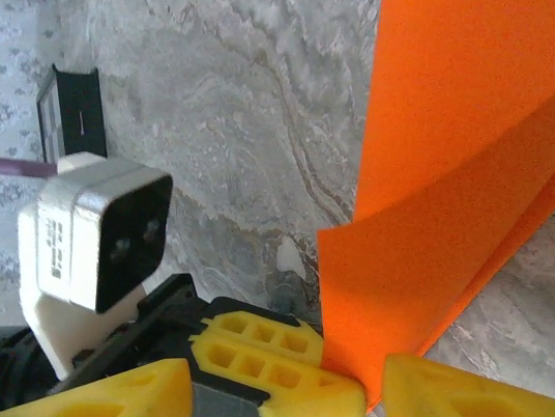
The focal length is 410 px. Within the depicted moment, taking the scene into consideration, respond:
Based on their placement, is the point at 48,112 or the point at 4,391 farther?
the point at 48,112

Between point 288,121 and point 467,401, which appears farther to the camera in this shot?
point 288,121

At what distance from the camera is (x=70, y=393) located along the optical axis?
0.073 meters

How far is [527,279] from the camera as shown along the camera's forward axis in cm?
10.0

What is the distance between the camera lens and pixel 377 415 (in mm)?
146

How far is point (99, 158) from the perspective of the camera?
157 mm

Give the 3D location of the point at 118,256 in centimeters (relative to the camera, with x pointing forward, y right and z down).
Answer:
(12.8, -5.0, 1.5)

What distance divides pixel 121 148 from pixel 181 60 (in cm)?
16.8

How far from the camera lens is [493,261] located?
105mm

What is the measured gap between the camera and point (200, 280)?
0.879 ft

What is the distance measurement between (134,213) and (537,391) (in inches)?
4.90

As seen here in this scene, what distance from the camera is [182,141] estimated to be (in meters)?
0.268

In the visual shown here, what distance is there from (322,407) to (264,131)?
0.390 ft

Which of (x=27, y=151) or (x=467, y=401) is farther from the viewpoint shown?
(x=27, y=151)

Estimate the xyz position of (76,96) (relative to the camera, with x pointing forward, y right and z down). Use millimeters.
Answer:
(423, -208, -115)

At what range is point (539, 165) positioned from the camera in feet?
0.285

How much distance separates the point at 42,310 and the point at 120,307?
37 mm

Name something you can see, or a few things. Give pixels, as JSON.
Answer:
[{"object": "sheet", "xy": [468, 160]}]
